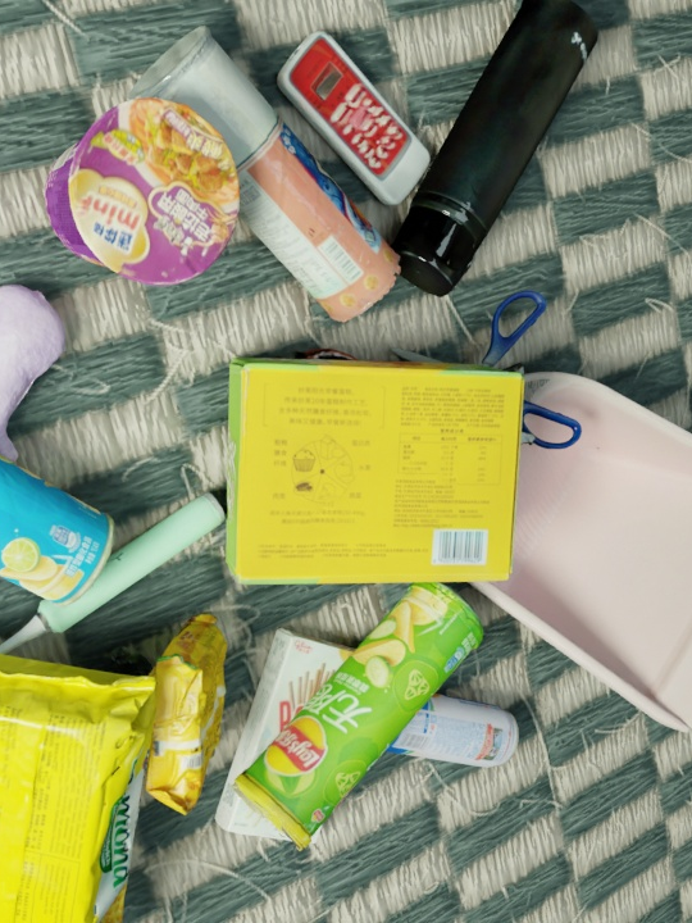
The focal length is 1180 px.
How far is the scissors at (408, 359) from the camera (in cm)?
90.7
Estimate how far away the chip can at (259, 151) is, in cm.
82.1
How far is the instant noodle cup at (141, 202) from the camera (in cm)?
75.5
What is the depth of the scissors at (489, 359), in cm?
94.8
